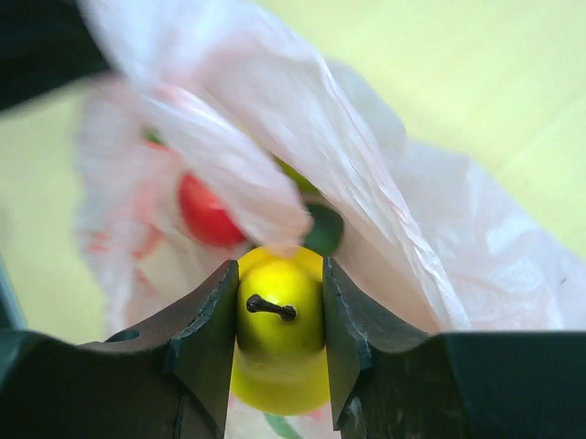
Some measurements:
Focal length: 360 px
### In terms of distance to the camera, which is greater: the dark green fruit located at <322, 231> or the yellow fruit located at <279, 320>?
Of the dark green fruit located at <322, 231> and the yellow fruit located at <279, 320>, the more distant from the viewpoint is the dark green fruit.

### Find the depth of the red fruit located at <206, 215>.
The depth of the red fruit located at <206, 215> is 27.4 centimetres.

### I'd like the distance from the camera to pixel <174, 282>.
The scene depth at pixel <174, 282> is 34.0 centimetres.

